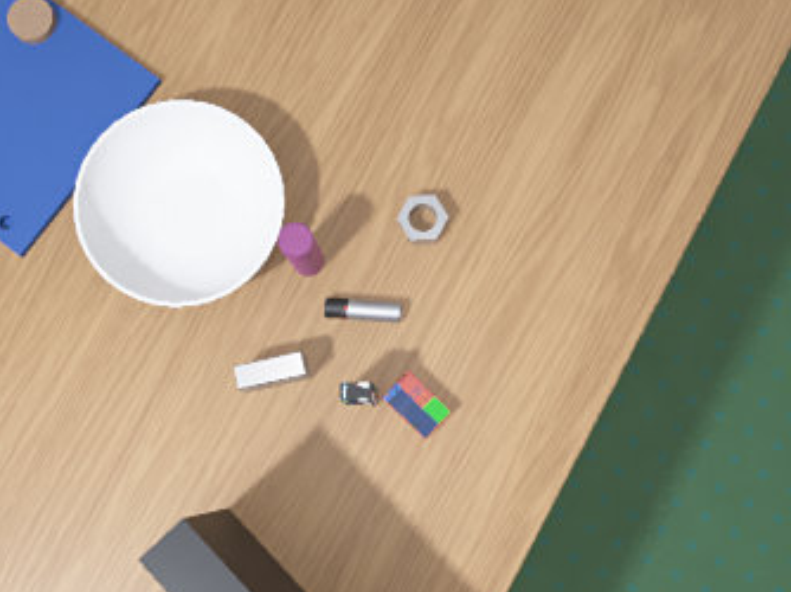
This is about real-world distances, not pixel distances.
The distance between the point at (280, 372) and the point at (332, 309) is 74 millimeters.
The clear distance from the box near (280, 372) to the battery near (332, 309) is 37 millimeters.
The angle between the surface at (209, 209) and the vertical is 90 degrees.
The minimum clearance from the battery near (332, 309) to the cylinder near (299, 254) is 24 millimeters.
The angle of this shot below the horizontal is 80 degrees.
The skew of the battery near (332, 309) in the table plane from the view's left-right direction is 5 degrees.
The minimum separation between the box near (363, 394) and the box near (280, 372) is 32 millimeters.
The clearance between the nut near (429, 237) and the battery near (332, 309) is 53 millimeters.
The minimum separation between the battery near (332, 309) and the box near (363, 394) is 58 millimeters.
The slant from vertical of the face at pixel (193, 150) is 56 degrees.
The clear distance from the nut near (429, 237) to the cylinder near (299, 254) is 71 millimeters.
